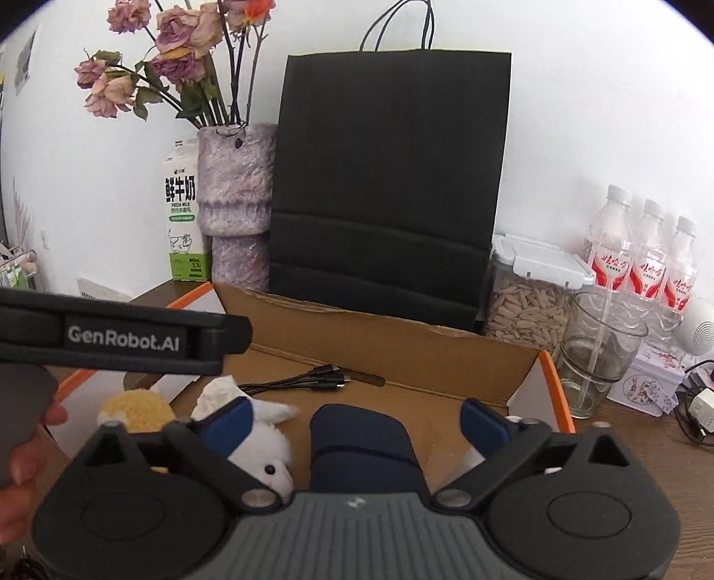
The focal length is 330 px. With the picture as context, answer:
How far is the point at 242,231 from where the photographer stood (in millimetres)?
395

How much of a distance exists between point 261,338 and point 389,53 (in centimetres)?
33.2

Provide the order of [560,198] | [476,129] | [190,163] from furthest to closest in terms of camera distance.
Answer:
1. [190,163]
2. [560,198]
3. [476,129]

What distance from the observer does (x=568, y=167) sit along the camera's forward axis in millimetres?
322

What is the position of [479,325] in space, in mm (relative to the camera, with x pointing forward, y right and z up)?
(359, 138, -4)

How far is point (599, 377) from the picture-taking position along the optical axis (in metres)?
0.247

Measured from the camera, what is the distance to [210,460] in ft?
0.219

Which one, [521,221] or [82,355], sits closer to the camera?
[82,355]

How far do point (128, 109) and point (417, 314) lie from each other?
0.480 metres

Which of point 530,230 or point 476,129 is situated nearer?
point 476,129

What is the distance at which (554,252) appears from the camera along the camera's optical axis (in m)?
0.345

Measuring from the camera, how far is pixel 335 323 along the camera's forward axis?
0.299 m

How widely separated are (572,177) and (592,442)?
0.395m

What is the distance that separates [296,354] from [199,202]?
0.257 meters

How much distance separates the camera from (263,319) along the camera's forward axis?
323 millimetres

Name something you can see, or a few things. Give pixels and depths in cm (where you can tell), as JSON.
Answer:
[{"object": "black multi-plug cable", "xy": [312, 379]}, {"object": "glass", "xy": [598, 352]}, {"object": "dark blue pouch", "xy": [364, 446], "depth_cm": 19.2}, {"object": "seed jar", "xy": [527, 304], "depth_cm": 31.4}]

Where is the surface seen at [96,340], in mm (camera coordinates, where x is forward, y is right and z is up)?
(66, -67, -5)

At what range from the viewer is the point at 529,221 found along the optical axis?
0.374 metres
